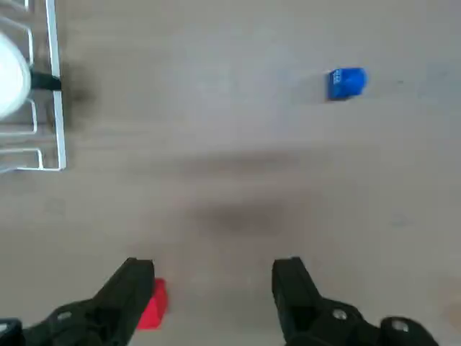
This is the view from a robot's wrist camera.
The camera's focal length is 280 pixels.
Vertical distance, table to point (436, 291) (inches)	0.0
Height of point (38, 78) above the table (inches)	3.4
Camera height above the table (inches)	14.9
